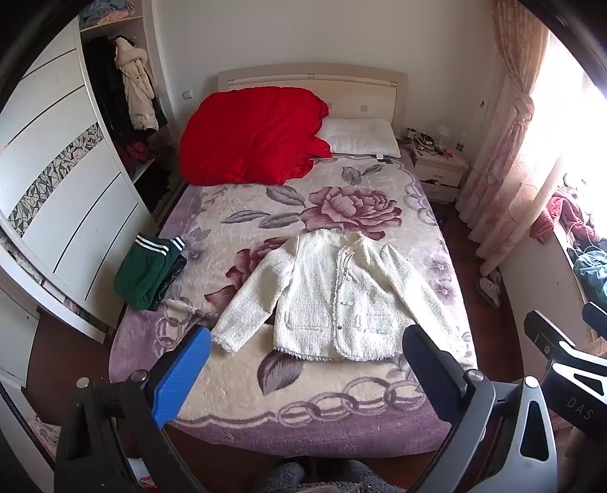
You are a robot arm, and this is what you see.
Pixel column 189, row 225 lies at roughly 1046 mm from the camera.
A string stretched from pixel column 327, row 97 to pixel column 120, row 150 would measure 1680 mm.
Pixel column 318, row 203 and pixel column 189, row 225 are 655 mm apart.
